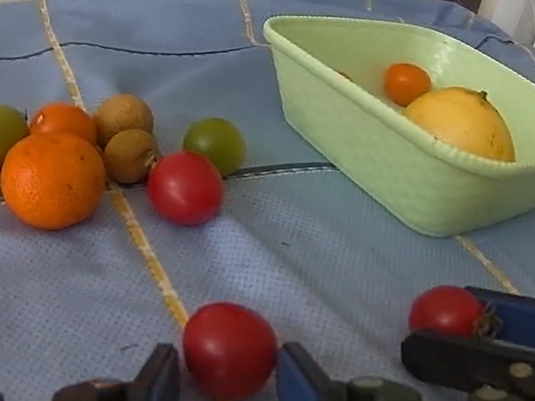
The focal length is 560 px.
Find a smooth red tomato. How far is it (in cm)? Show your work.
Pixel: (229, 350)
Opposite edges: (182, 330), (271, 374)
Apparent span = sqrt((271 - 182)^2 + (374 - 330)^2) = 99 px
Physical span: about 2.6 cm
Depth = focal length * physical span / apparent span = 560 * 2.6 / 99 = 14.7 cm
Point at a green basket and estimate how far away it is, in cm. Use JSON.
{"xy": [440, 192], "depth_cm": 23.0}
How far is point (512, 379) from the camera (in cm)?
14.4
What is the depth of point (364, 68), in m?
0.364
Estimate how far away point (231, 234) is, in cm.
22.0
